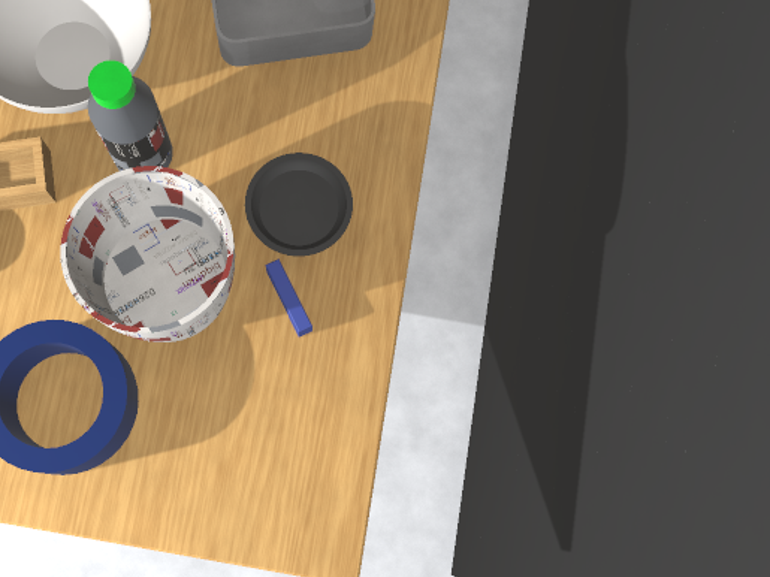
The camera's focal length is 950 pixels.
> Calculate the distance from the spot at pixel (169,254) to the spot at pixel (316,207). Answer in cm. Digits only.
12.3
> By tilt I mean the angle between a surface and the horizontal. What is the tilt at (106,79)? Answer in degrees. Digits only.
0
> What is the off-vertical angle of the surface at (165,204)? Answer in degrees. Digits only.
7
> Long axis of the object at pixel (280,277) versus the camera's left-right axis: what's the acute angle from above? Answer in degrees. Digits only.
63
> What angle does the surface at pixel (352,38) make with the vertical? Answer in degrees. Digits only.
0
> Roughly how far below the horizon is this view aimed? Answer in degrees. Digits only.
76
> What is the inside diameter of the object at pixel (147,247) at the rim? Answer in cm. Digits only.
11.3
